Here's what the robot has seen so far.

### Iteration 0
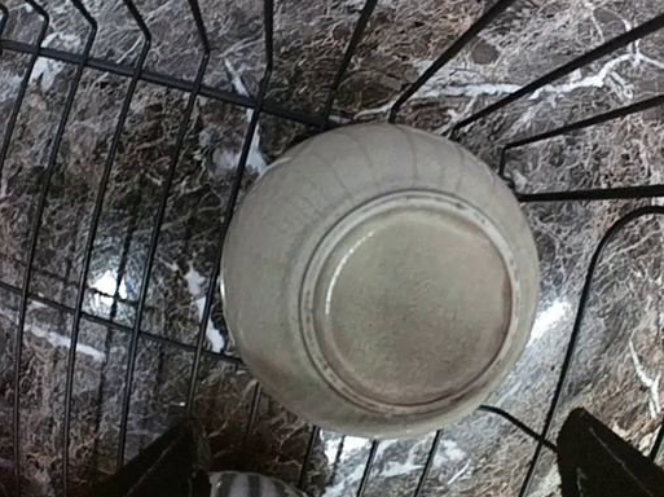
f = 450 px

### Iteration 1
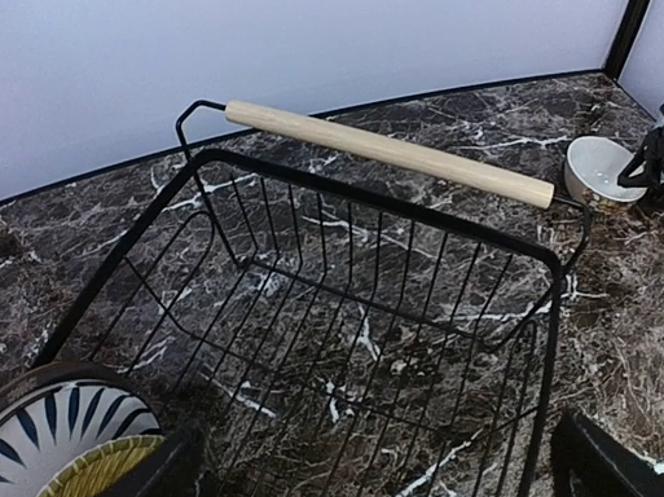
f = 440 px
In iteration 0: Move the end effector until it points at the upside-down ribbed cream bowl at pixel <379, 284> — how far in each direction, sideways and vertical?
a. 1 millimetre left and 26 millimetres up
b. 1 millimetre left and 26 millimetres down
a
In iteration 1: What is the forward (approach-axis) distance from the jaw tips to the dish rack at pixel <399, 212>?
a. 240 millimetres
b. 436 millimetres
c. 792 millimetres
a
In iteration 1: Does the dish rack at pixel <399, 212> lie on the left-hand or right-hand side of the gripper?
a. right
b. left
a
